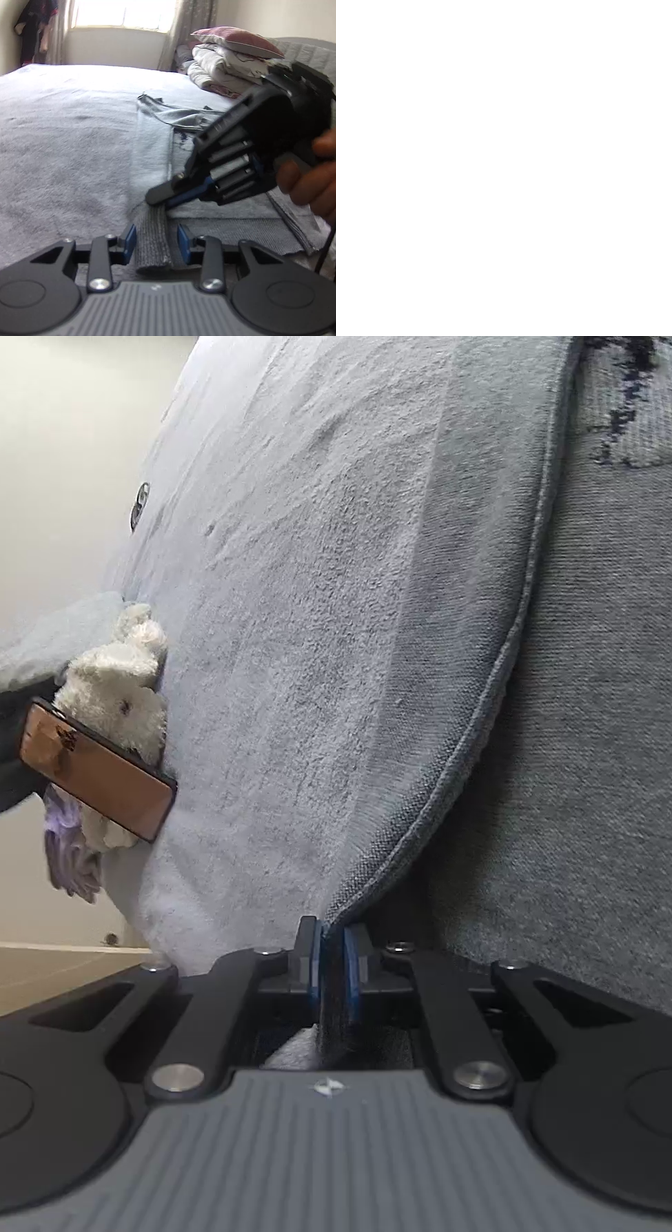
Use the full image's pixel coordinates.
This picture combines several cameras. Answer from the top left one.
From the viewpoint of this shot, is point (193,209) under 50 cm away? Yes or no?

yes

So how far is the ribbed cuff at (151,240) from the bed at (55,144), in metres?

approximately 0.254 m

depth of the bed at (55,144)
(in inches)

approximately 11.6 in

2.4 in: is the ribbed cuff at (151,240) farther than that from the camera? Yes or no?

yes

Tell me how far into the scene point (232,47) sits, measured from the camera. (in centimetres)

approximately 89.3 cm

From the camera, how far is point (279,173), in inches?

approximately 5.4 in

